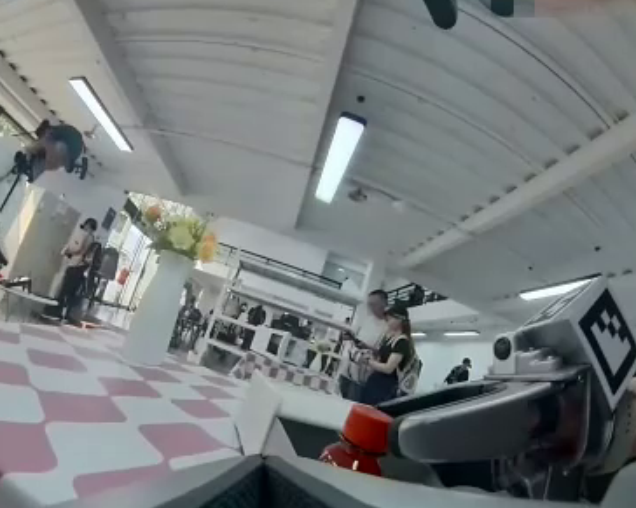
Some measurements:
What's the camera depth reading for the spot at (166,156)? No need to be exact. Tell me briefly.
The spot at (166,156) sits about 3.3m away.
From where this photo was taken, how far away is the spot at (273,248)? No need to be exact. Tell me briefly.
It's 4.6m away.
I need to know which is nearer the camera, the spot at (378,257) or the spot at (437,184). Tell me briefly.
The nearer one is the spot at (437,184).
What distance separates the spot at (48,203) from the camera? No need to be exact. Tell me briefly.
Its depth is about 2.7m.
